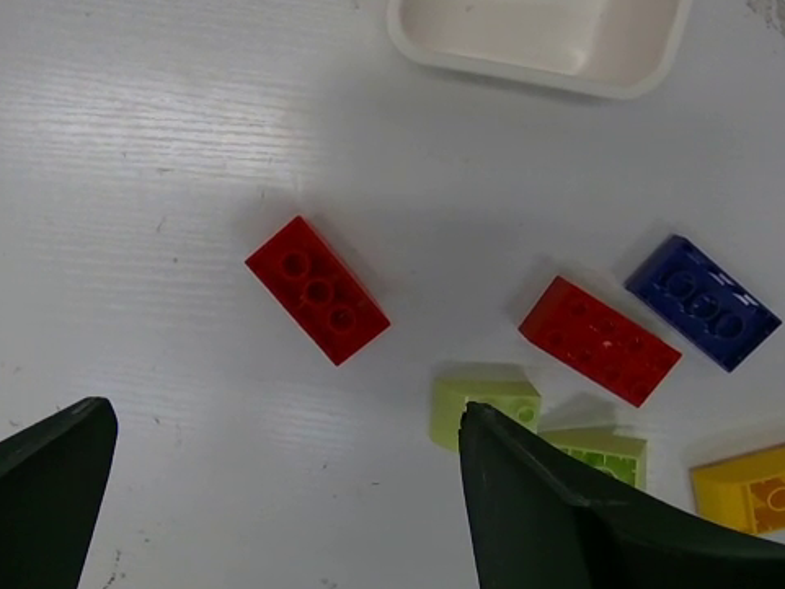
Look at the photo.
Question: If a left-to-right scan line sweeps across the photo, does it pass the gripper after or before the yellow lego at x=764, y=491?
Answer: Before

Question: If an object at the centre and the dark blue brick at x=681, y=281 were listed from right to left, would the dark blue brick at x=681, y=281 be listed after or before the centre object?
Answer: Before

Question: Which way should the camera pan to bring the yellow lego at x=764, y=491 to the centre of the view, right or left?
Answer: Right

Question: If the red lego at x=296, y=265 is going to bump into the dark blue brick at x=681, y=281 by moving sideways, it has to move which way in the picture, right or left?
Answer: Right

